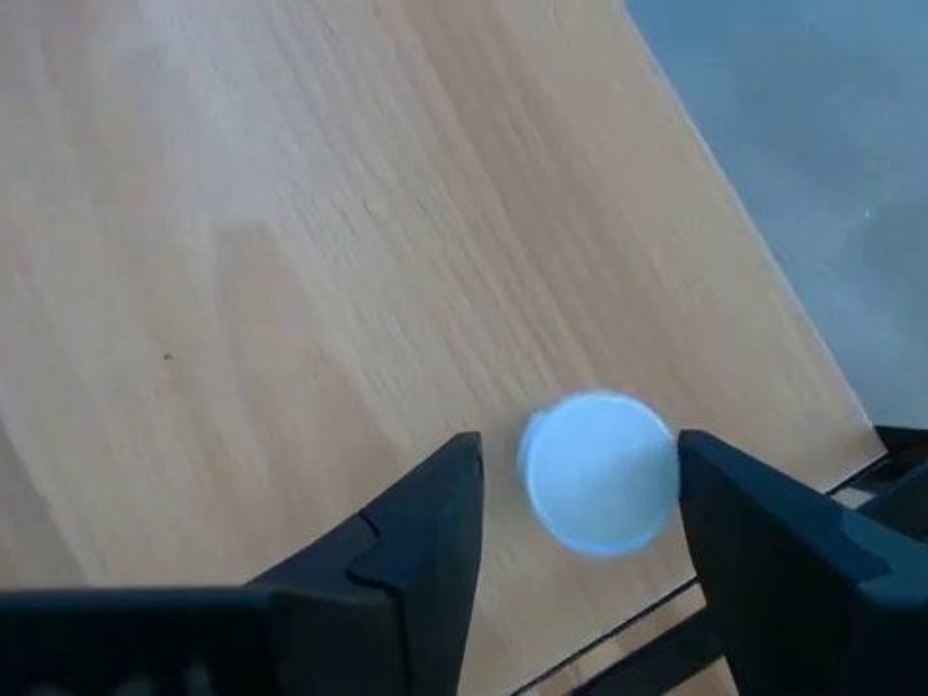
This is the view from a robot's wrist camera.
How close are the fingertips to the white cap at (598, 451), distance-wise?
0.7 centimetres
